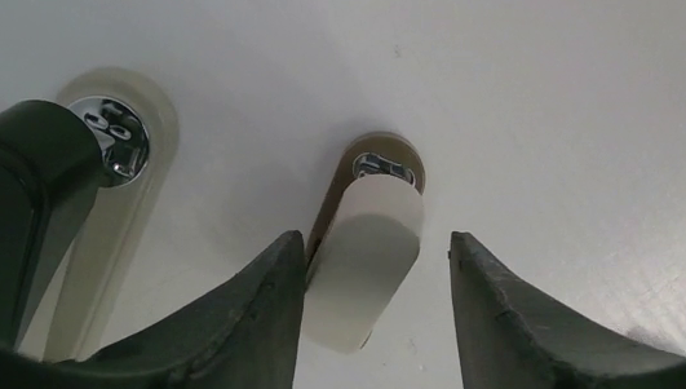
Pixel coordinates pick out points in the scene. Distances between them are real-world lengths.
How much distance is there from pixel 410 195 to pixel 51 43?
11.9cm

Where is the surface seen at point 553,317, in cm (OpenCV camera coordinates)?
(3.3, 1.9, 8.6)

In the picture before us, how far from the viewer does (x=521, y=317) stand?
0.086m

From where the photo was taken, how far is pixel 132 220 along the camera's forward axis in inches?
7.33

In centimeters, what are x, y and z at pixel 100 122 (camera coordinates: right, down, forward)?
(-7.0, -2.1, 16.5)

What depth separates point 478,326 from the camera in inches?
4.12

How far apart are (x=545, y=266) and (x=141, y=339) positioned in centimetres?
13.9

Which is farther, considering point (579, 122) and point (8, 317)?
point (579, 122)

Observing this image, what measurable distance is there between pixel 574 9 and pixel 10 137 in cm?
14.9

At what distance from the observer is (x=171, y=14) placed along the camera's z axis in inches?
6.57

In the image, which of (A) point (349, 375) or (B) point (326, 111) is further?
(A) point (349, 375)

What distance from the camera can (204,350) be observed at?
0.075 metres

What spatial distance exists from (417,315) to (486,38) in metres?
0.094

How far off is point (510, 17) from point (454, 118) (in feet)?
0.111

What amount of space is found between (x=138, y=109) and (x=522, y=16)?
0.388 ft

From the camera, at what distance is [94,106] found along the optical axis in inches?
6.57

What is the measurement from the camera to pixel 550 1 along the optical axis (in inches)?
6.18

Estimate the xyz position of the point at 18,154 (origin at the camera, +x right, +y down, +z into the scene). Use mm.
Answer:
(-69, -9, 123)

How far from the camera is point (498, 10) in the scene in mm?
159

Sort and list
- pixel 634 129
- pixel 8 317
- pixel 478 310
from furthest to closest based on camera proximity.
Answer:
pixel 634 129, pixel 8 317, pixel 478 310

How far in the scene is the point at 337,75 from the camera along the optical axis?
16.9cm

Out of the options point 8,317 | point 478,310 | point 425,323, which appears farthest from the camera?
point 425,323

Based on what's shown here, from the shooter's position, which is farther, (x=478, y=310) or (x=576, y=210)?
(x=576, y=210)
